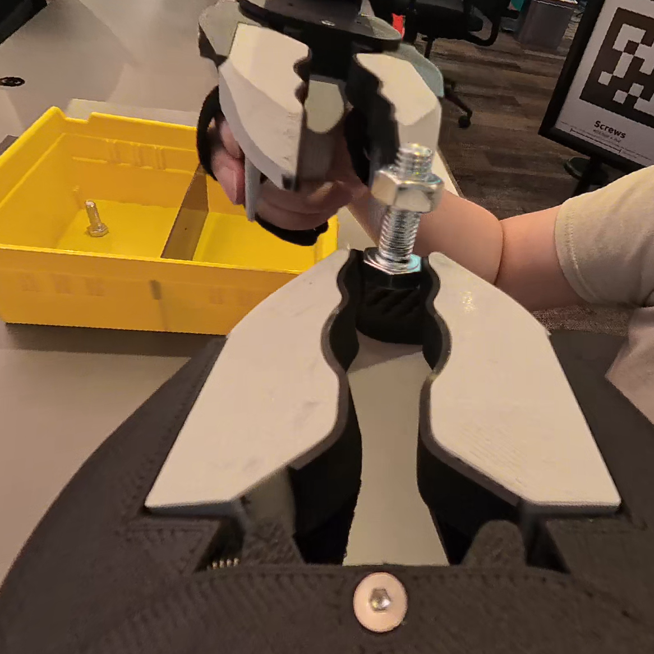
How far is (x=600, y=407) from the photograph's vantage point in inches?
2.87

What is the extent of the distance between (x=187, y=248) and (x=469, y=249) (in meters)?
0.28

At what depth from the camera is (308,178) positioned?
20.3 cm

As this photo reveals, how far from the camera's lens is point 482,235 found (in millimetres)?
408

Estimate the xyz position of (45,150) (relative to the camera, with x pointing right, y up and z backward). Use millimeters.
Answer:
(-267, 177, -474)

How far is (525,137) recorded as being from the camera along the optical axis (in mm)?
2400

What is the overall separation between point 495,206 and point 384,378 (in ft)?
5.71

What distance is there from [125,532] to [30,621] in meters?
0.01

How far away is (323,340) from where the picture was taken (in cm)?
9.5

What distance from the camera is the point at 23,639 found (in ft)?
0.20

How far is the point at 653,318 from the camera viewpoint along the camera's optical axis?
34.1 centimetres

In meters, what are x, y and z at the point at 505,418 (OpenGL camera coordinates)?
(0.031, -0.015, -0.074)

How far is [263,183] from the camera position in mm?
217

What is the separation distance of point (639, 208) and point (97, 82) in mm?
866

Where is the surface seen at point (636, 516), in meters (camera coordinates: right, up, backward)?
(0.043, -0.026, -0.059)

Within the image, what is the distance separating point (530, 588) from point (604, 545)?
1.4cm

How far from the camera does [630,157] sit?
731 millimetres
